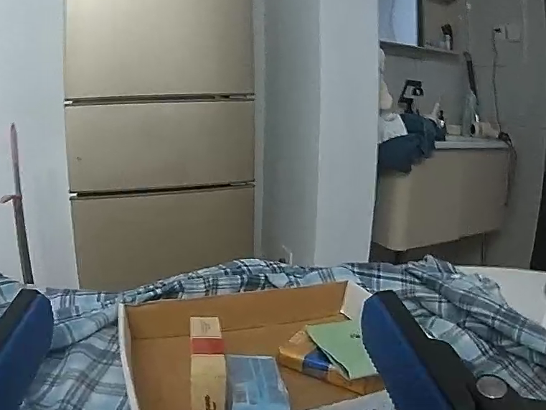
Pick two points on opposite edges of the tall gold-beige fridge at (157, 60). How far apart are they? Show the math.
Real size ≈ 51.2 cm
Edge pixels: (65, 62), (252, 58)
Size in the image = sqrt((252 - 65)^2 + (62 - 58)^2) = 187 px
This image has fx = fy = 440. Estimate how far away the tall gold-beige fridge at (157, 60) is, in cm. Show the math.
Distance from the camera = focal length * real size / size in the image = 440 * 51.2 / 187 = 120.5 cm
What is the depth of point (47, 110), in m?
1.558
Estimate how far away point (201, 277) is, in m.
0.471
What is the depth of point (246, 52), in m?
1.203
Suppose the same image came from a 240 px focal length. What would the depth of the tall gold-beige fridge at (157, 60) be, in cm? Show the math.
Distance from the camera = focal length * real size / size in the image = 240 * 51.2 / 187 = 65.7 cm
